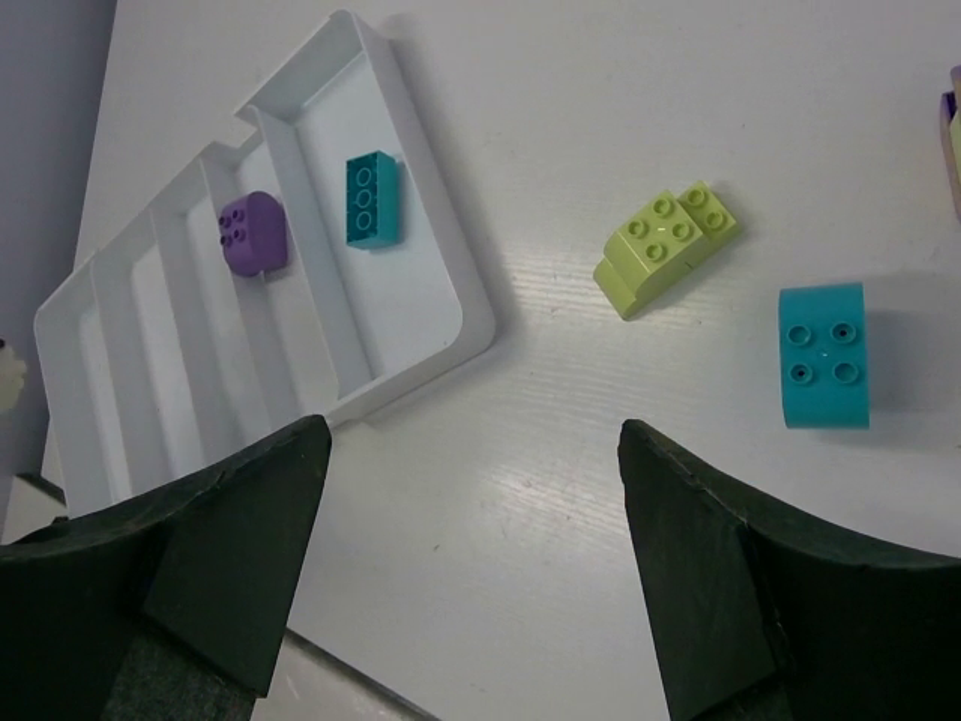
- After a horizontal flip of this photo, the teal lego @ x=822, y=323 would be on which side of the gripper: right or left?
- Left.
- If I crop the image to keep only what lies right of the gripper, will the purple lego @ x=251, y=221 still be in the crop?
- No.
- To put the teal lego @ x=822, y=323 on the opposite side of the purple lego @ x=251, y=221 in the camera's view, should it be moved left or right?
- Left.
- Would the teal lego @ x=822, y=323 need a longer hook than the purple lego @ x=251, y=221 to pull it in to the camera?
- No.
